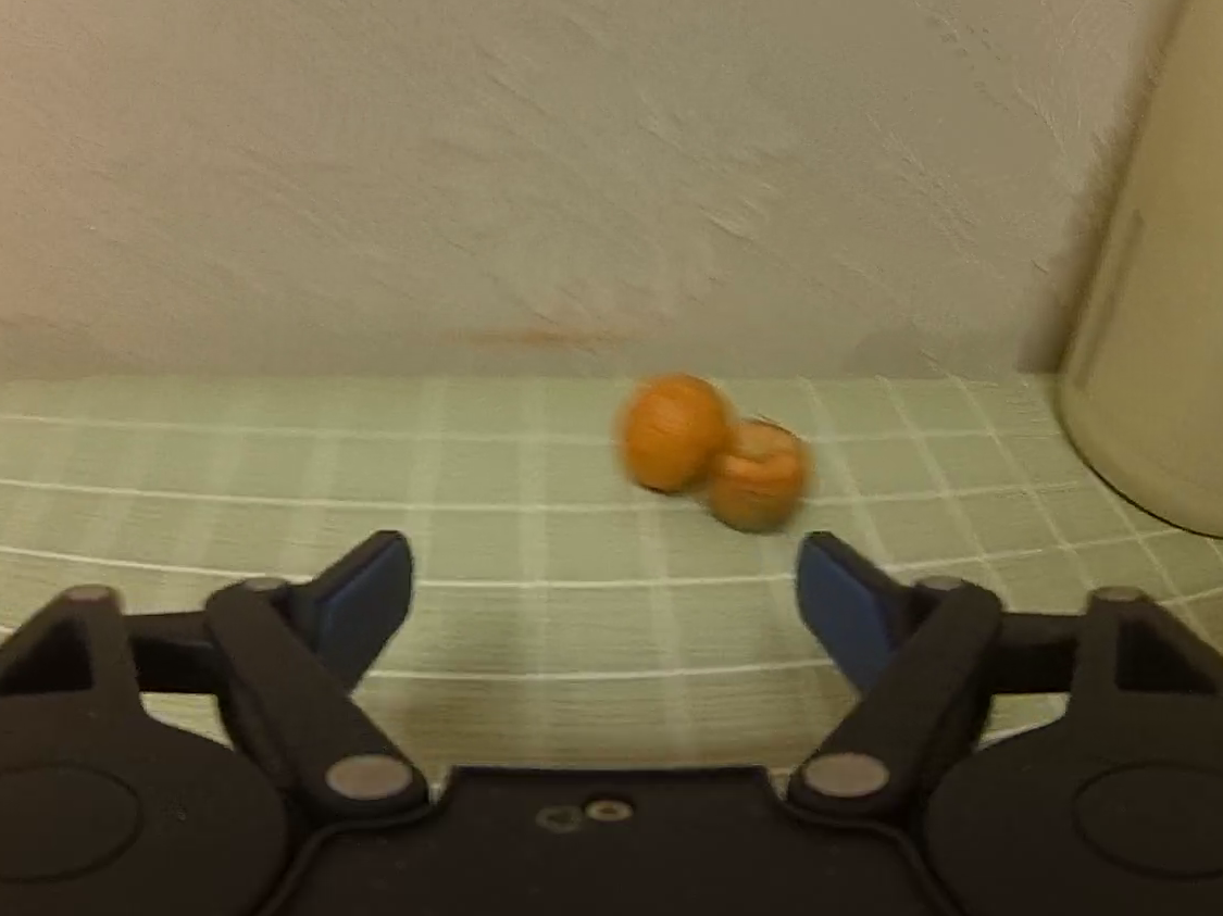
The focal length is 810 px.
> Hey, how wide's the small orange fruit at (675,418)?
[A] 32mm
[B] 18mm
A
